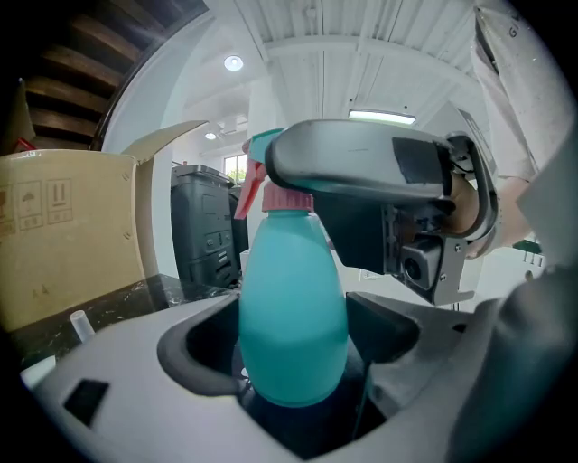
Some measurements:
Q: Point (312, 287) and point (374, 212): which of them is farther from the lens?
A: Farther: point (374, 212)
Q: Relative to the camera, is point (203, 125) nearer than point (291, 345)?
A: no
Q: What is the Euclidean distance between point (203, 125) and point (312, 287) in cm?
A: 52.2 centimeters
Q: Find the distance between point (248, 308) and the camera. (in cm)
A: Around 8.7 centimeters.
Q: Say which is more distant from the camera: point (180, 191) or point (389, 116).
A: Point (389, 116) is further.
Q: dist point (180, 191) to point (389, 116) in cm?
A: Looks like 279.2 centimeters.
Q: How far apart, point to point, are point (374, 212) and point (248, 308) in cm?
A: Roughly 12.6 centimeters in a straight line.
